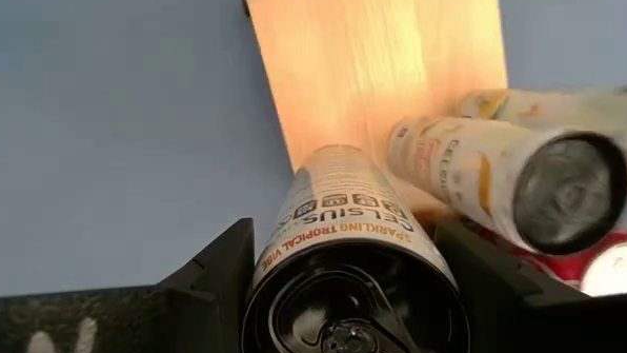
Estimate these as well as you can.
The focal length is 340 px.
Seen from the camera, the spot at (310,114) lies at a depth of 26.4 cm.
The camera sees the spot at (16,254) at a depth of 28.2 cm.
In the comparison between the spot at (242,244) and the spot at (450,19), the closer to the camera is the spot at (242,244).
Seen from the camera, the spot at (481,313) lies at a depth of 8.0 cm.
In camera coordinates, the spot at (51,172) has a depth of 27.6 cm.
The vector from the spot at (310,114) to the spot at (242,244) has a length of 19.1 cm.
